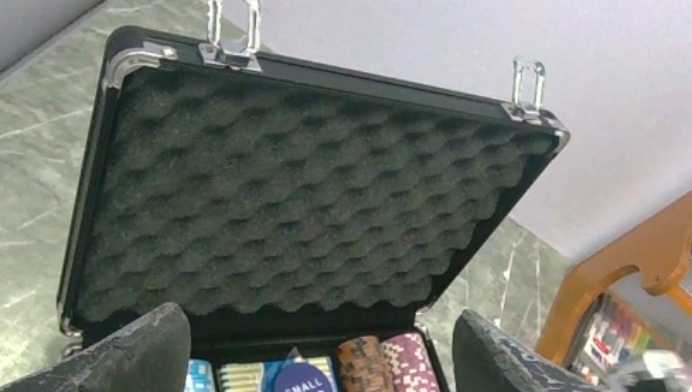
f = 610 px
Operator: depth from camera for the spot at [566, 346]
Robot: 23.9 inches
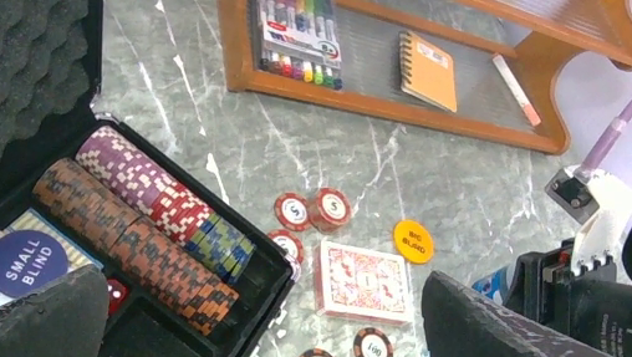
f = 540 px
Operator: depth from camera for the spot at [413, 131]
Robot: 26.0 inches
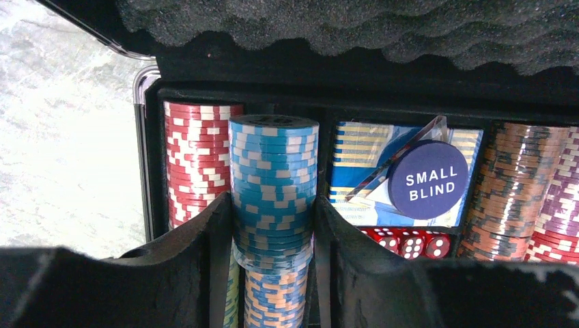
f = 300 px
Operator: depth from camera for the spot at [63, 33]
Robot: 6.4 inches
